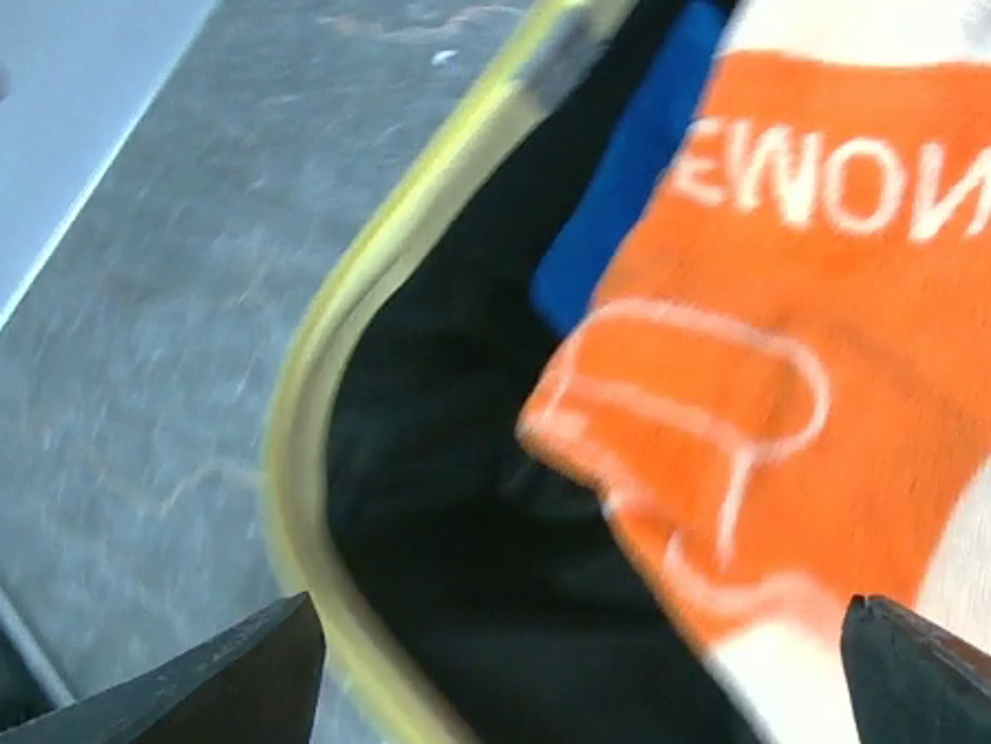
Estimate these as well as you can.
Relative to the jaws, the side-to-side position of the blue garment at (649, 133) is 2.3 centimeters to the right.
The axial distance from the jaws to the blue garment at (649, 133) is 23.2 centimeters.
